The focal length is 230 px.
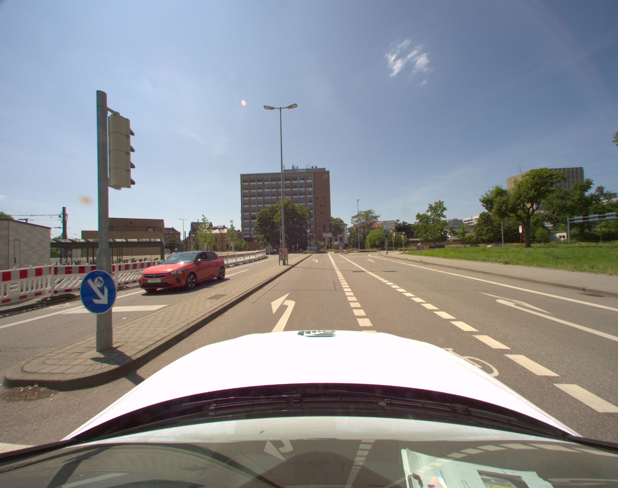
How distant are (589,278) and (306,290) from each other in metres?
10.9

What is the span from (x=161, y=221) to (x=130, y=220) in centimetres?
455

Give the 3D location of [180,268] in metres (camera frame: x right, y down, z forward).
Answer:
(-4.85, 0.93, 8.40)

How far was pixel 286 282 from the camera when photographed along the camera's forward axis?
986 cm

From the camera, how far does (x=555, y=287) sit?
330 inches

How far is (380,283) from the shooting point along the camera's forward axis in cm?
927

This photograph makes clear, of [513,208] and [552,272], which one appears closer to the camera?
[552,272]

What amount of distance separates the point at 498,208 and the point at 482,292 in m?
34.1

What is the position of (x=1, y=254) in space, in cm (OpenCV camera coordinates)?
(-1195, 47, 885)

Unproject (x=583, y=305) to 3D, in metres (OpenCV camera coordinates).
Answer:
(6.76, 1.56, 5.79)

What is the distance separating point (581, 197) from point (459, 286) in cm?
9466

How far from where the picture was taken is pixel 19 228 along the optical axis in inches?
375

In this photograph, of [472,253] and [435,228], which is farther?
[435,228]

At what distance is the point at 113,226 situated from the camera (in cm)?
3969

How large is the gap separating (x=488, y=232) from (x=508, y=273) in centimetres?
6537

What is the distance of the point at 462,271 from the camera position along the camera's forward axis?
13.8 meters

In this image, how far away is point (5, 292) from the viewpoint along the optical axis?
8.88 m

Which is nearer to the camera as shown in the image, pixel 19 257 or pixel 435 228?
pixel 19 257

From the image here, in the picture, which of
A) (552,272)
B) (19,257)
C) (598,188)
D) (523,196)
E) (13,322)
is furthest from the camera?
(598,188)

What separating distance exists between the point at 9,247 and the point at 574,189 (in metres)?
112

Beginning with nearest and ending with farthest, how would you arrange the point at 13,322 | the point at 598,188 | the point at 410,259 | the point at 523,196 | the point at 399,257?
the point at 13,322 → the point at 410,259 → the point at 399,257 → the point at 523,196 → the point at 598,188

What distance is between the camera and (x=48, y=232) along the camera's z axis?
38.7 feet

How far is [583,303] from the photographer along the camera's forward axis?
6014 mm
